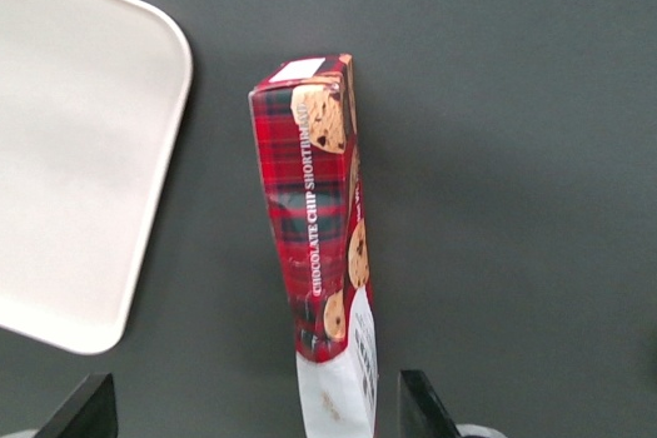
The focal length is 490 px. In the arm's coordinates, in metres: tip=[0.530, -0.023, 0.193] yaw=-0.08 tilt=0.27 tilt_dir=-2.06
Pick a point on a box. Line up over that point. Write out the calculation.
Box: at (317, 249)
Spot straight below the gripper: (280, 260)
Offset right in the picture: about 0.017 m
Offset up in the picture: about 0.007 m
Picture right, in the arm's axes = (cos(yaw), sin(yaw)) = (cos(-0.08), sin(-0.08)) = (0.997, -0.080)
Picture up, in the arm's axes = (-sin(yaw), cos(yaw)) = (0.080, 0.997)
Move = offset right * picture right + offset up * picture up = 0.017 * (0.997, -0.080) + 0.007 * (0.080, 0.997) = (0.018, 0.006) m
Goal = tip + move = (0.530, -0.023) + (0.018, 0.006) = (0.548, -0.017) m
Length of the move = sqrt(0.018^2 + 0.006^2) = 0.019 m
Lined up before the move (within 0.02 m)? 0.019 < 0.02, so yes
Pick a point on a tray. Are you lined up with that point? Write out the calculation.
Tray: at (23, 150)
Spot straight below the gripper: (280, 260)
Offset right in the picture: about -0.180 m
Offset up in the picture: about 0.028 m
Picture right, in the arm's axes = (cos(yaw), sin(yaw)) = (cos(-0.08), sin(-0.08)) = (0.997, -0.080)
Picture up, in the arm's axes = (-sin(yaw), cos(yaw)) = (0.080, 0.997)
Move = offset right * picture right + offset up * picture up = -0.180 * (0.997, -0.080) + 0.028 * (0.080, 0.997) = (-0.177, 0.042) m
Goal = tip + move = (0.530, -0.023) + (-0.177, 0.042) = (0.353, 0.019) m
Length of the move = sqrt((-0.177)^2 + 0.042^2) = 0.182 m
Lined up (within 0.02 m)? 0.182 >= 0.02, so no
